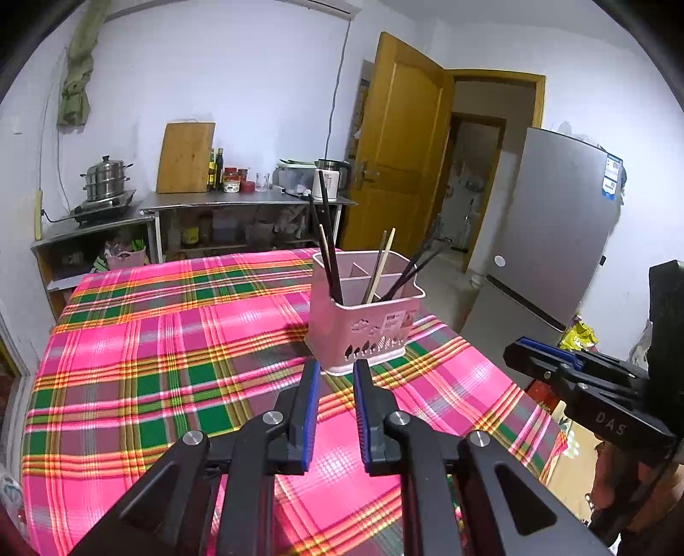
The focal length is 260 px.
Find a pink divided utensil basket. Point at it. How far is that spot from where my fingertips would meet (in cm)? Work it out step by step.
Where the fingertips would meet: at (338, 367), depth ≈ 13.1 cm
Pink divided utensil basket: at (347, 332), depth ≈ 32.6 cm
Forward = object depth - fingertip depth = 32.6 - 13.1 = 19.5 cm
Right of the fingertips ≈ 1.1 cm
Down from the fingertips ≈ 0.7 cm
Total distance = sqrt(forward^2 + right^2 + down^2) = sqrt(19.5^2 + 1.1^2 + 0.7^2) = 19.5 cm
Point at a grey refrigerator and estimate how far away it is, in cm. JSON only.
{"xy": [552, 192], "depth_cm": 75.7}
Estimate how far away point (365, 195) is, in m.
1.626
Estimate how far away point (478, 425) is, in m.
0.301
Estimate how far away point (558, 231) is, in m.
0.778
